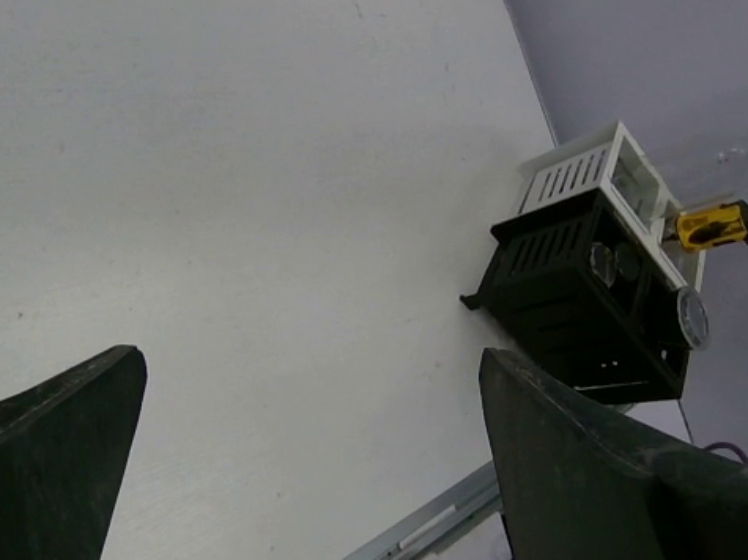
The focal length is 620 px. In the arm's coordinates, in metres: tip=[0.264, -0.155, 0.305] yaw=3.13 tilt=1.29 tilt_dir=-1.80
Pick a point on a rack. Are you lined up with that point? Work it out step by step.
Rack: pixel (570, 285)
Going straight down, the gripper lands at: (33, 440)
Error right in the picture: about 0.391 m
Error up in the picture: about 0.149 m
Picture right, in the arm's axes = (cos(yaw), sin(yaw)) = (cos(3.13), sin(3.13)) = (-1.000, 0.012)
Picture up, in the arm's axes = (-sin(yaw), cos(yaw)) = (-0.012, -1.000)
Move = error right * picture right + error up * picture up = 0.391 * (-1.000, 0.012) + 0.149 * (-0.012, -1.000) = (-0.393, -0.144) m
Goal = tip + move = (0.264, -0.155) + (-0.393, -0.144) = (-0.129, -0.299) m
Distance to move = sqrt((-0.393)^2 + (-0.144)^2) = 0.419 m
Lined up (within 0.02 m)? 0.419 >= 0.02, so no
